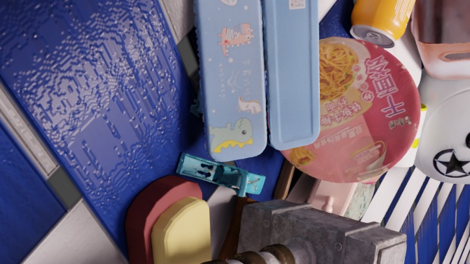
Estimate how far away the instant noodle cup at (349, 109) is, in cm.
72.5
